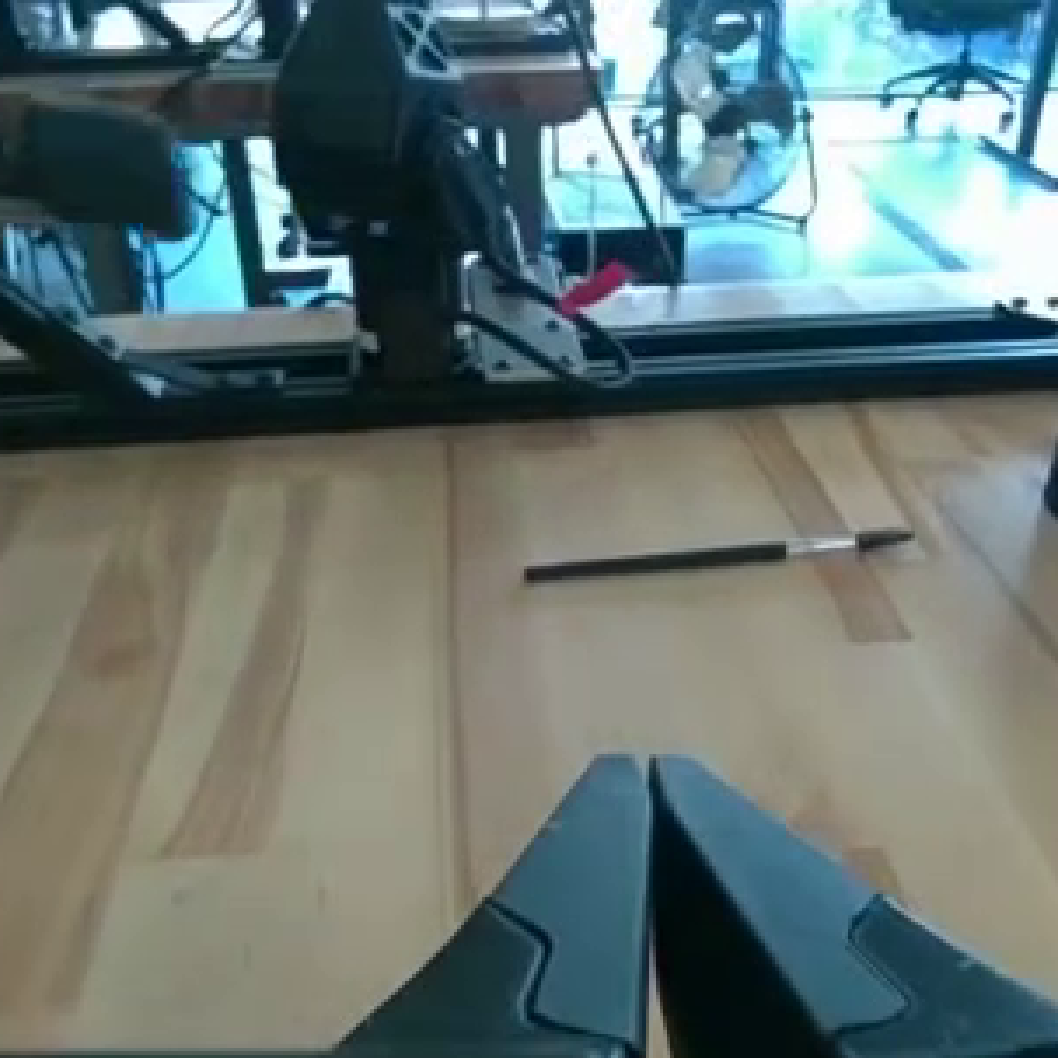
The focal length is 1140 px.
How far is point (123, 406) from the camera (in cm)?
55.3
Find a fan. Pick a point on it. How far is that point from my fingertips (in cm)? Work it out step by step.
Where the fingertips would meet: at (665, 814), depth ≈ 10.9 cm
Fan: at (721, 123), depth ≈ 349.5 cm
Forward = object depth - fingertip depth = 349.5 - 10.9 = 338.6 cm
Right of the fingertips ≈ 50.3 cm
Down from the fingertips ≈ -154.6 cm
Total distance = √(forward² + right² + down²) = √(338.6² + 50.3² + (-154.6)²) = 375.6 cm
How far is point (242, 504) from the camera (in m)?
0.51
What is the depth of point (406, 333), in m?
0.56
